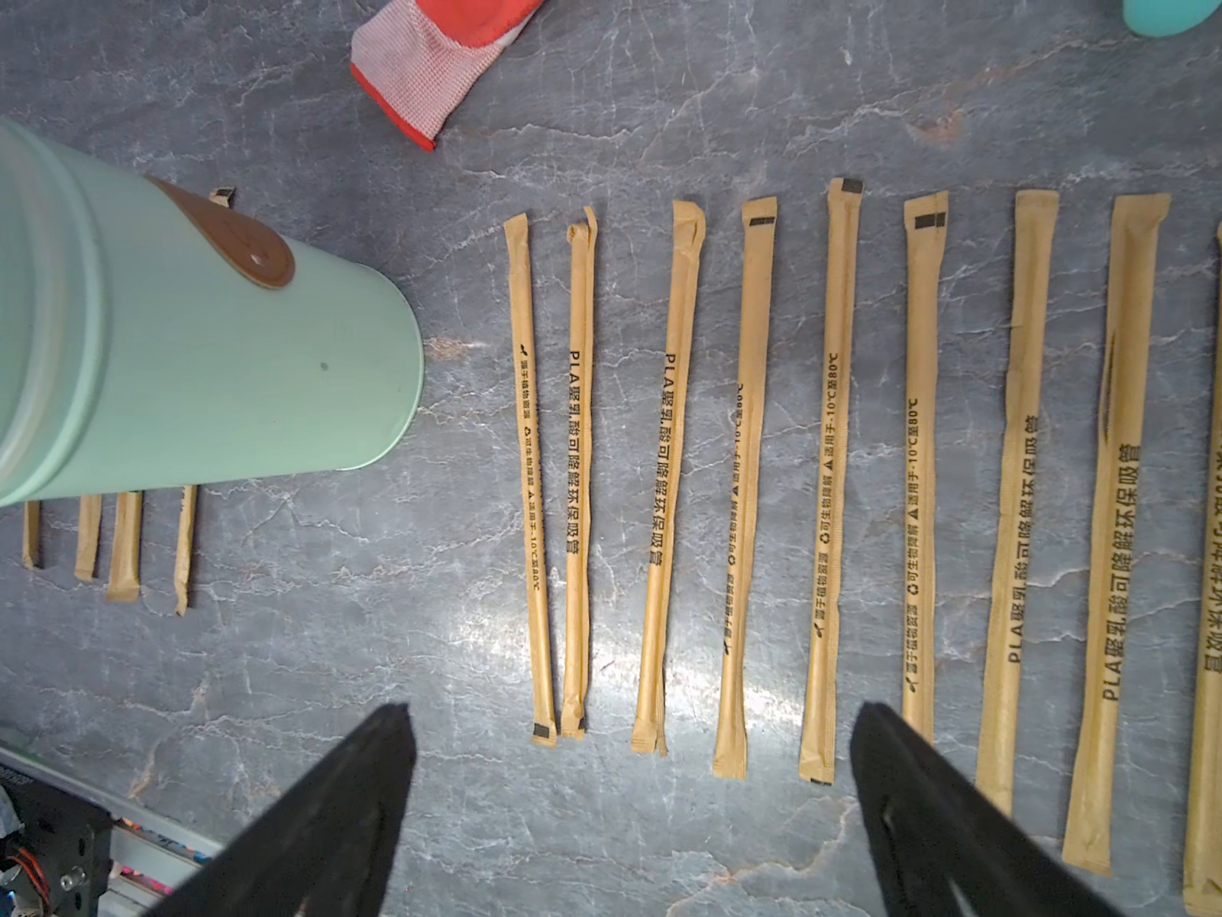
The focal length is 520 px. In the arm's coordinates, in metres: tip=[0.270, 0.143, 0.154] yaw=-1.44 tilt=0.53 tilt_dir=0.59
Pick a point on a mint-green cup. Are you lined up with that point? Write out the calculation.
Mint-green cup: at (96, 361)
Spot straight below the gripper: (707, 568)
Offset right in the picture ≈ -0.149 m
Offset up in the picture ≈ 0.070 m
Picture right, in the arm's axes = (cos(yaw), sin(yaw)) = (cos(-1.44), sin(-1.44)) = (0.130, -0.991)
Picture up, in the arm's axes = (-sin(yaw), cos(yaw)) = (0.991, 0.130)
Move = offset right · picture right + offset up · picture up = -0.149 · (0.130, -0.991) + 0.070 · (0.991, 0.130) = (0.050, 0.157) m
New position = tip + move = (0.270, 0.143) + (0.050, 0.157) = (0.320, 0.300) m
Distance to move = √(0.050² + 0.157²) = 0.165 m
Lined up (within 0.02 m)? 0.165 ≥ 0.02, so no
